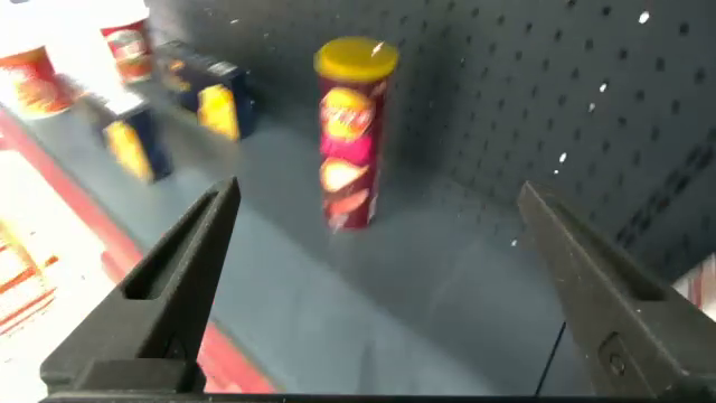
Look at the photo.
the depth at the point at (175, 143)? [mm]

533 millimetres

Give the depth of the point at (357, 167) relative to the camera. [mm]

378 millimetres

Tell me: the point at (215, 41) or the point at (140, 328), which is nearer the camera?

the point at (140, 328)

